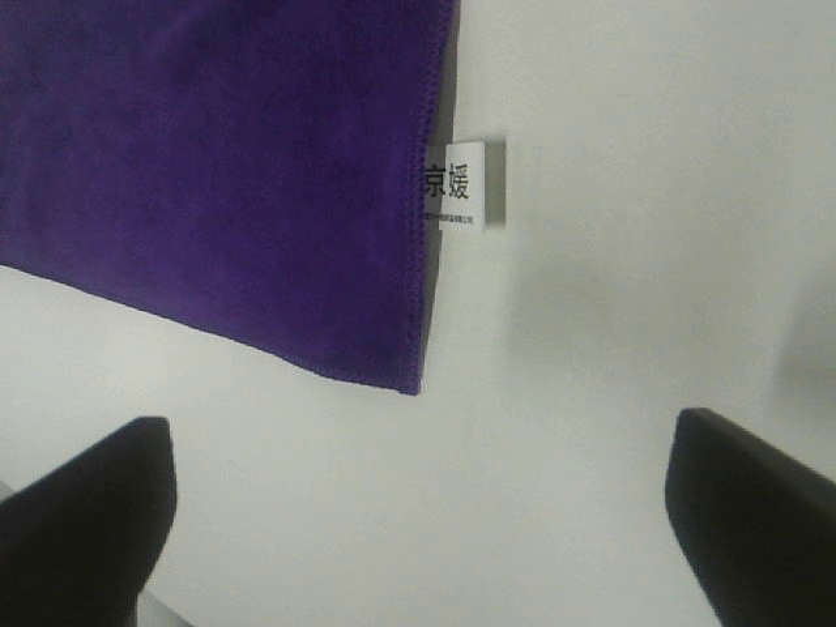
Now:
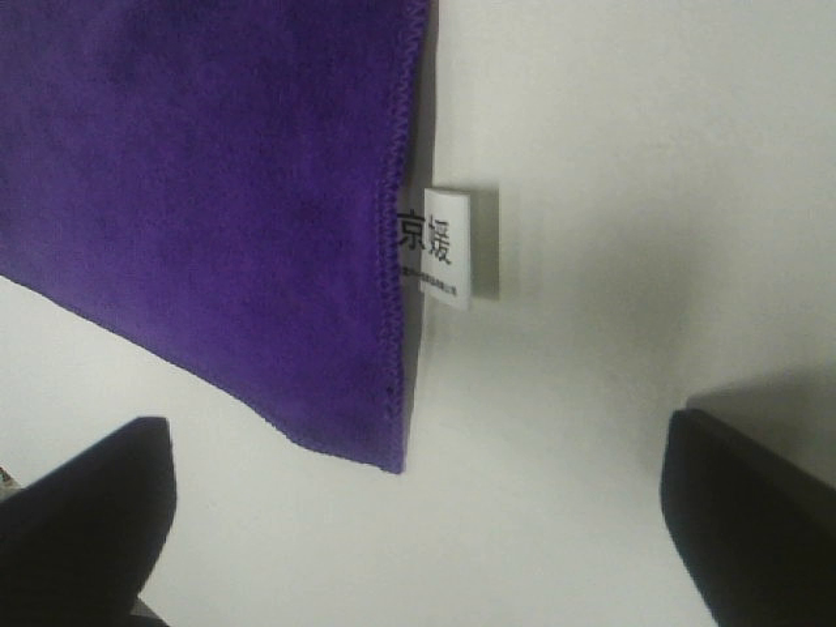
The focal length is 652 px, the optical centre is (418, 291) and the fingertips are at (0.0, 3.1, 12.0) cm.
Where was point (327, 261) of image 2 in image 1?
[359, 215]
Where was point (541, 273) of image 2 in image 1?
[543, 201]
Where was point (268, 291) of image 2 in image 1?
[303, 248]
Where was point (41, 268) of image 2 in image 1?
[72, 258]
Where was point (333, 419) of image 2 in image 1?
[359, 350]
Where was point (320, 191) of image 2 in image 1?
[357, 155]
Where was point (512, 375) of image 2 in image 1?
[515, 290]
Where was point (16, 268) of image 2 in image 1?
[44, 262]
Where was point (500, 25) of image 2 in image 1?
[509, 17]
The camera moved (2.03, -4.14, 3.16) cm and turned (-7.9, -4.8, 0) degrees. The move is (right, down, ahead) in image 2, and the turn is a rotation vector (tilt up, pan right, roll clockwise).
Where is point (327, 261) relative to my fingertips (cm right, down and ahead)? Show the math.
In image 1: (359, 215)
Lens distortion: small
Corrected for the turn = (359, 215) rotated by (7.9, 4.8, 0) degrees = (413, 122)
Shift in y = 122 - 261 = -139 px
Pixels from centre = 122 - 291 = -169 px
Depth = (focal length × move down - pixels from centre × move ahead) / shift = (652 × (-4.14) - (-169) × 3.16) / (-139) = (-2699.28 - (-534.04)) / (-139) = -2165.24 / (-139) = 15.6 cm
Right of the camera = (x - centre x) × depth / focal length = (327 - 418) × 15.6 / 652 = -2.2 cm
Down from the camera = (y - centre y) × depth / focal length = (261 - 291) × 15.6 / 652 = -0.7 cm
From the fingertips = (right, down, depth) - fingertips = (-2.2, -0.7, 15.6) - (0.0, 3.1, 12.0) = (-2.2, -3.8, 3.6) cm
Between the fingers? no
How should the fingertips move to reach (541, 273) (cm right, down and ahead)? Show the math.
In image 1: (543, 201)
Lens distortion: small
Corrected for the turn = (543, 201) rotated by (7.9, 4.8, 0) degrees = (605, 104)
Shift in y = 104 - 273 = -169 px
Pixels from centre = 104 - 291 = -187 px
Depth = (focal length × move down - pixels from centre × move ahead) / shift = (652 × (-4.14) - (-187) × 3.16) / (-169) = (-2699.28 - (-590.92)) / (-169) = -2108.36 / (-169) = 12.5 cm
Right of the camera = (x - centre x) × depth / focal length = (541 - 418) × 12.5 / 652 = 2.4 cm
Down from the camera = (y - centre y) × depth / focal length = (273 - 291) × 12.5 / 652 = -0.3 cm
From the fingertips = (right, down, depth) - fingertips = (2.4, -0.3, 12.5) - (0.0, 3.1, 12.0) = (2.4, -3.4, 0.5) cm
Between the fingers? no
